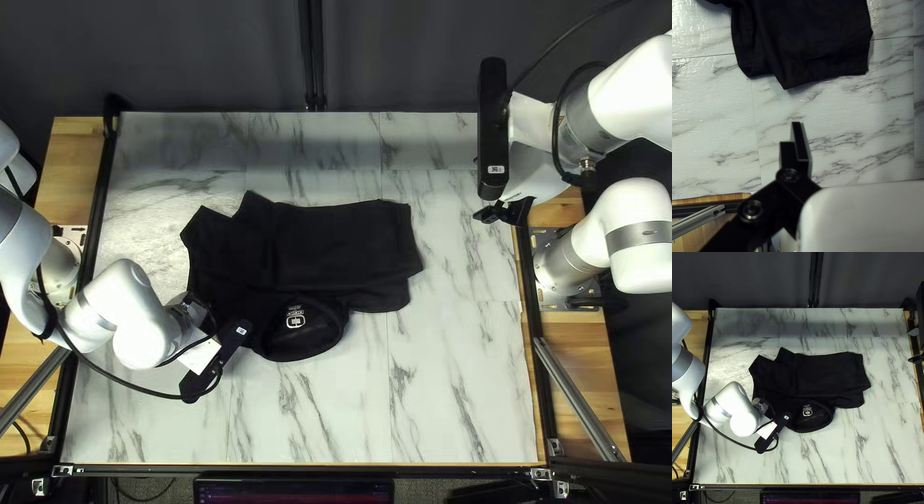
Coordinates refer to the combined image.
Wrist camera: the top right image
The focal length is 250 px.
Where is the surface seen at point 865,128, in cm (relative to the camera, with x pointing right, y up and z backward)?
(13.0, -0.4, -49.8)

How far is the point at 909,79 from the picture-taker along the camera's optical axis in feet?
1.621

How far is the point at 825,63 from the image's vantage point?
46.8cm

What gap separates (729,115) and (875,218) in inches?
16.53

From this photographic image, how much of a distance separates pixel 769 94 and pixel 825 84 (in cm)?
10.8

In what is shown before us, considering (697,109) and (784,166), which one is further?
(697,109)

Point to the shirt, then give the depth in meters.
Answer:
(812, 42), 0.458 meters

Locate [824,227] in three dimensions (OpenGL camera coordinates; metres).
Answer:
(0.007, -0.028, -0.069)

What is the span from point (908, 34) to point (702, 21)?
37.7 centimetres

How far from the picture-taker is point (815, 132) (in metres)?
0.486

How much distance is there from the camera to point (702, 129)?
456 millimetres

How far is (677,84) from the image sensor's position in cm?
43.8

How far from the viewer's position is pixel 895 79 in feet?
1.611

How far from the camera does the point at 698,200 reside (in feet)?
1.566

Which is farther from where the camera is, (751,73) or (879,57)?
(879,57)

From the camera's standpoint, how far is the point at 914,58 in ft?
1.605

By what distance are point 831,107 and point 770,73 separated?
0.135 m

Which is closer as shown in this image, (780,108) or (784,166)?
(784,166)
